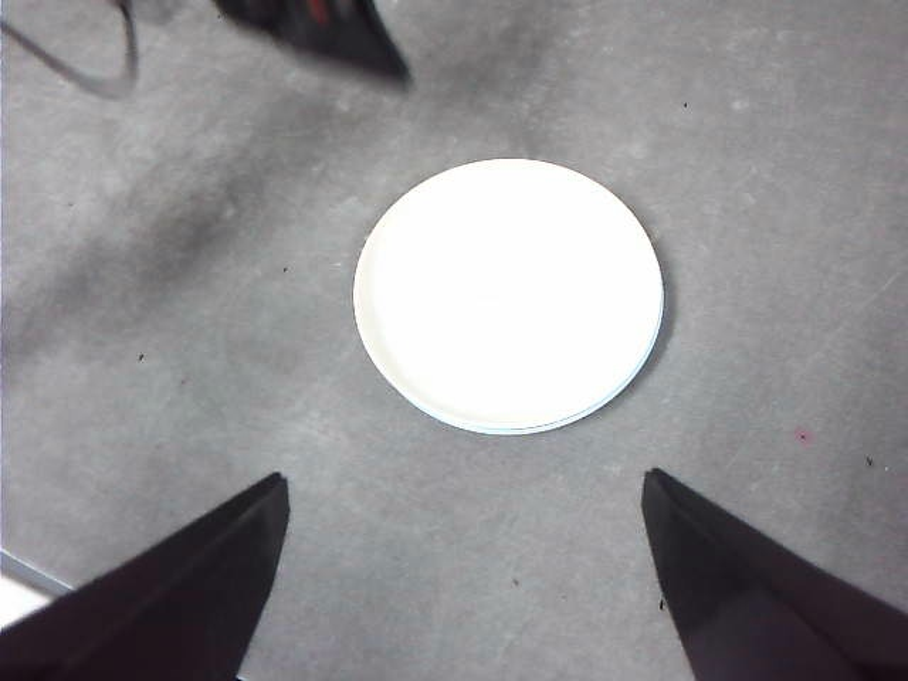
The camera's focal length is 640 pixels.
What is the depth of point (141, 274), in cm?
50.4
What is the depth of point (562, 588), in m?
0.368
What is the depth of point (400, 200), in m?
0.486
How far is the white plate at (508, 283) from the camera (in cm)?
43.4
